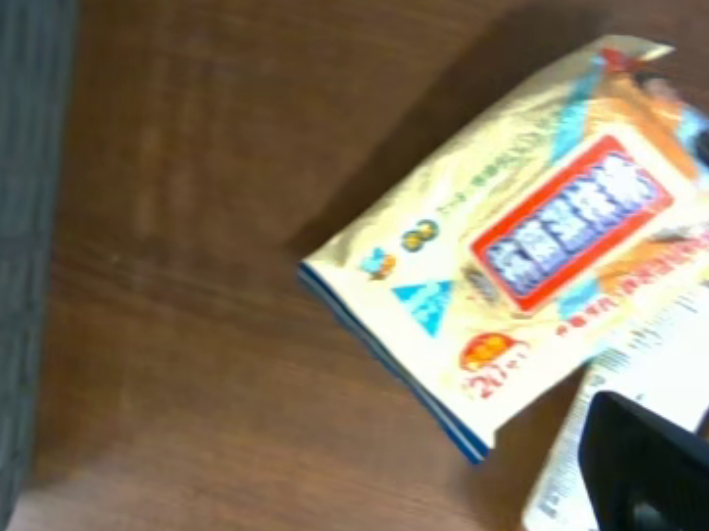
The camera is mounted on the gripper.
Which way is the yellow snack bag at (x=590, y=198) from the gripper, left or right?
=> Right.
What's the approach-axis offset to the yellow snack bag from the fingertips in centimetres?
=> 20 cm.
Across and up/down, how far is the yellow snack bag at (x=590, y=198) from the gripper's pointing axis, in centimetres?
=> Right: 15 cm and down: 5 cm.
